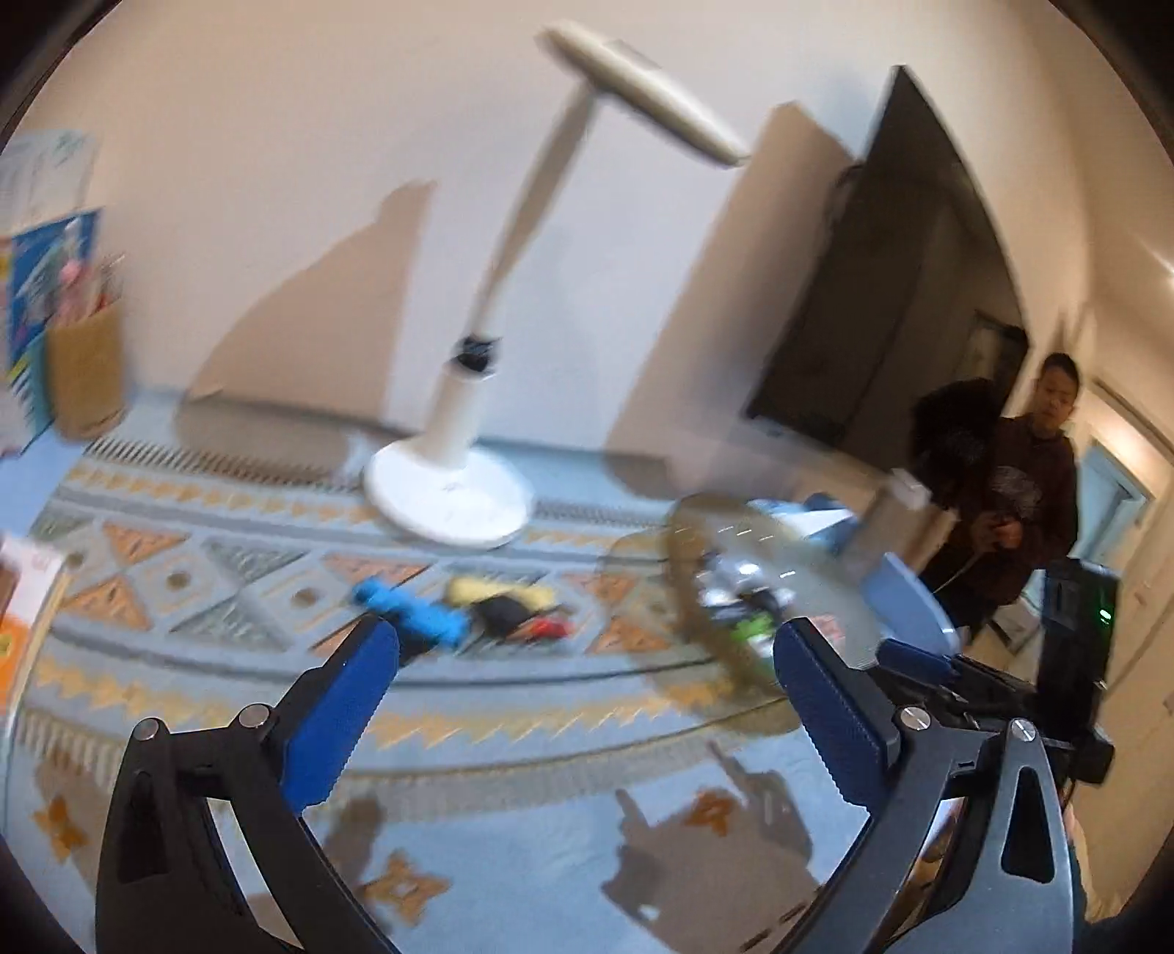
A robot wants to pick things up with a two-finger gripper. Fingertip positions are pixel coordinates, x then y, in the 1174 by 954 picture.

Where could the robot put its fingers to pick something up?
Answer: [[485, 591], [503, 667]]

